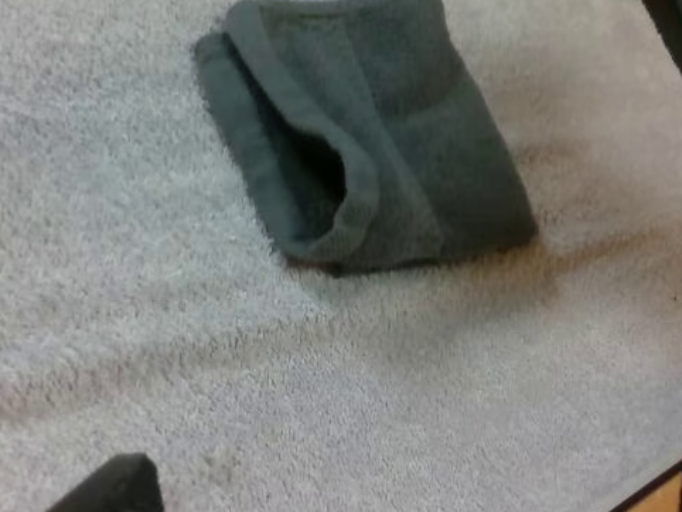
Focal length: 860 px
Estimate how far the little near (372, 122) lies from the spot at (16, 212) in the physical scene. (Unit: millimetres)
171 mm
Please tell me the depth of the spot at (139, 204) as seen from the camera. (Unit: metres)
0.356 m
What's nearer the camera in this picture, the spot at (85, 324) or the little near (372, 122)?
The spot at (85, 324)
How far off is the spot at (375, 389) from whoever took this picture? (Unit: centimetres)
37.9 cm
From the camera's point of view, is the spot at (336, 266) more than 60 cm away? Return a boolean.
False
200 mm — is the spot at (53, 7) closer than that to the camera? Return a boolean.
False
